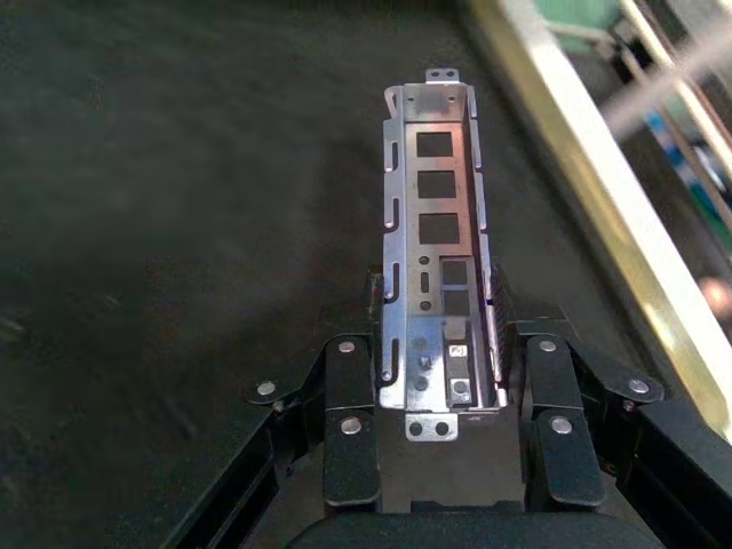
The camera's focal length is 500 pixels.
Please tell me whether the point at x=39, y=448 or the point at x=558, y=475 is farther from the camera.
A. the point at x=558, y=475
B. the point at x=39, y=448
B
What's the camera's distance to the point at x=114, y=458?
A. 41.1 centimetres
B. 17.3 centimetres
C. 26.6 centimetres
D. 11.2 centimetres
B
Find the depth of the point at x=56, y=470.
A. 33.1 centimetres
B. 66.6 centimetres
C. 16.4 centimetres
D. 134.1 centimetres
C
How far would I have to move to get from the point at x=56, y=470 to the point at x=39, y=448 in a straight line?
0.9 centimetres
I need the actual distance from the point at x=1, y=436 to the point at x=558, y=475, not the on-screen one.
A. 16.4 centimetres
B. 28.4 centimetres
A
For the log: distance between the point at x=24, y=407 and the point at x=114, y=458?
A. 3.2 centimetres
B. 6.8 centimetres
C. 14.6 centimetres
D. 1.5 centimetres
A
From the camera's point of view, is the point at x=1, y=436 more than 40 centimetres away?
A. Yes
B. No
B
